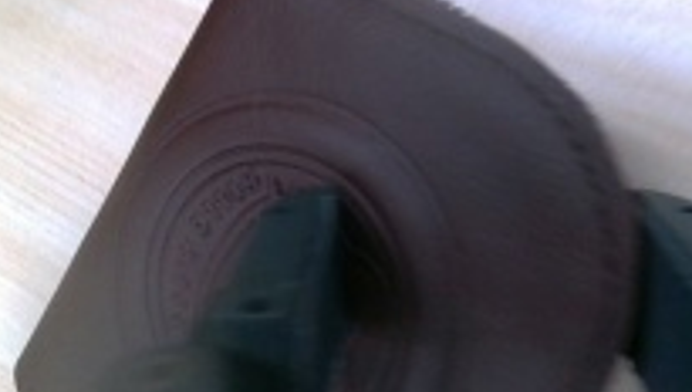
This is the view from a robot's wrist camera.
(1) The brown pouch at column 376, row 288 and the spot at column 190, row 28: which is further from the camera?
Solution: spot at column 190, row 28
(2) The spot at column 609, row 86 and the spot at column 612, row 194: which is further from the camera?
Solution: spot at column 609, row 86
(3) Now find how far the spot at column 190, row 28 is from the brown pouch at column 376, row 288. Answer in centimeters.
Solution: 6.8
